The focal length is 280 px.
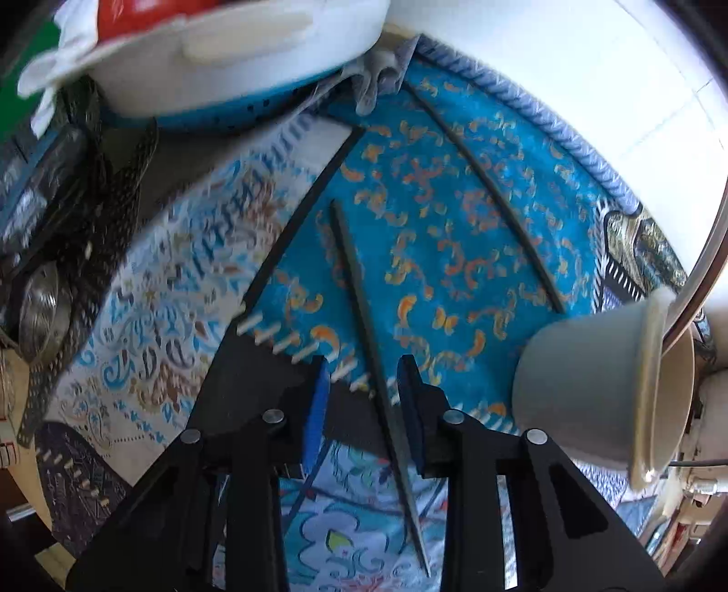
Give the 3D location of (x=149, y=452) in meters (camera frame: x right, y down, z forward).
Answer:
(-0.119, 0.088, 0.100)

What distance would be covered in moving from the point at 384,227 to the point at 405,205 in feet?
0.067

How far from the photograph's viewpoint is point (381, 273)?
144 mm

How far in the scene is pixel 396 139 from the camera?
16.6cm

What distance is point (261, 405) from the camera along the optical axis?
120 millimetres

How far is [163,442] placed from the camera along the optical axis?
0.104m

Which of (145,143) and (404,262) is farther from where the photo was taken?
(404,262)

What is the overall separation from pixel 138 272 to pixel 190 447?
0.113 meters

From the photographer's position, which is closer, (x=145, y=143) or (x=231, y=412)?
(x=145, y=143)

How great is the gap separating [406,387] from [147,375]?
13.2cm

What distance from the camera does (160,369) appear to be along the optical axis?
0.114 meters

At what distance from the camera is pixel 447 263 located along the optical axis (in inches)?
5.98

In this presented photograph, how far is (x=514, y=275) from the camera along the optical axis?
0.520 ft

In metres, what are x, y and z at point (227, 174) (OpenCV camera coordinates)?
(-0.082, -0.071, 0.142)

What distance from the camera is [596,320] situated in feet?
0.338

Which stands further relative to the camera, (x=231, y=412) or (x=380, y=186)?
(x=380, y=186)

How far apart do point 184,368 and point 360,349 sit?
92 mm

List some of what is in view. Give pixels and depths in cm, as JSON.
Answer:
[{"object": "patterned cloth", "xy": [454, 219], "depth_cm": 15.9}, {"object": "dark chopstick", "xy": [364, 319], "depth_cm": 13.7}, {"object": "cup", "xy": [586, 383], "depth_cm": 8.7}]
